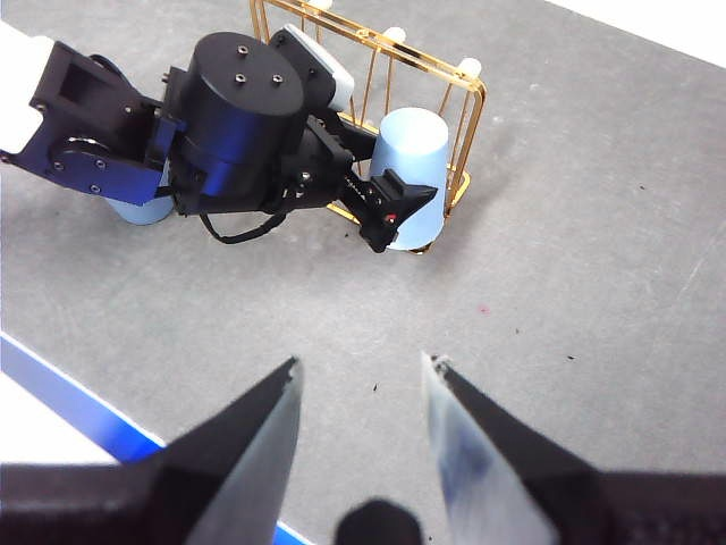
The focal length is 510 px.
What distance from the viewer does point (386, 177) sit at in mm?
382

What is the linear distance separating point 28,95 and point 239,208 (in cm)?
12.5

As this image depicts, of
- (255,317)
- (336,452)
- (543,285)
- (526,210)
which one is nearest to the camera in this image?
(336,452)

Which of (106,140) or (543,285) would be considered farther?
(543,285)

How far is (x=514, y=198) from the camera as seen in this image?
0.56m

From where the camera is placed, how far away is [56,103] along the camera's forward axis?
0.25 metres

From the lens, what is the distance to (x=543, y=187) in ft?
1.87

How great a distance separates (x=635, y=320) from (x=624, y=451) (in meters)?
0.13

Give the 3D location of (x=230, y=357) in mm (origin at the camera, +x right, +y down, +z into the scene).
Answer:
(-124, 76, 451)

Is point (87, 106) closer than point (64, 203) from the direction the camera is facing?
Yes

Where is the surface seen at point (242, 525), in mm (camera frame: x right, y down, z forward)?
(-21, 42, 85)

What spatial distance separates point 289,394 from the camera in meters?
0.11

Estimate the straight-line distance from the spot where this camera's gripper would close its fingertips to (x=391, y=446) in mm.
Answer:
314

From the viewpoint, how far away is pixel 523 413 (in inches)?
17.49

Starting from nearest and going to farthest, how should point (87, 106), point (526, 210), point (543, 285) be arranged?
point (87, 106) → point (543, 285) → point (526, 210)

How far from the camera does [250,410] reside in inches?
3.83

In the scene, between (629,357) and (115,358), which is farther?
(629,357)

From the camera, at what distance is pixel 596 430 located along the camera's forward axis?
440 millimetres

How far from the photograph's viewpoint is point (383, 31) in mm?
688

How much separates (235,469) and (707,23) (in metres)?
0.83

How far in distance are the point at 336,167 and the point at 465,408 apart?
0.866ft

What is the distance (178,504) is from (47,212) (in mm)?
547

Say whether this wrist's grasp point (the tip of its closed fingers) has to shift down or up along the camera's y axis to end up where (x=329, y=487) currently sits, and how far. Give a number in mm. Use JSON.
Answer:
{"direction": "down", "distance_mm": 145}

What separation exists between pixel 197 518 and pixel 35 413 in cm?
43.8

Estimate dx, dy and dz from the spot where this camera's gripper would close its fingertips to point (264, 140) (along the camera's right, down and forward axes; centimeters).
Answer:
(-6.0, -9.9, 15.3)

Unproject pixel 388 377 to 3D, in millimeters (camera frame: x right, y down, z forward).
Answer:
(15, 95, 453)

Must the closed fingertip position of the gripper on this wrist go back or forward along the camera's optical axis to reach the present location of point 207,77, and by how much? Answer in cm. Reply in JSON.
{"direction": "forward", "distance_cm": 12.8}
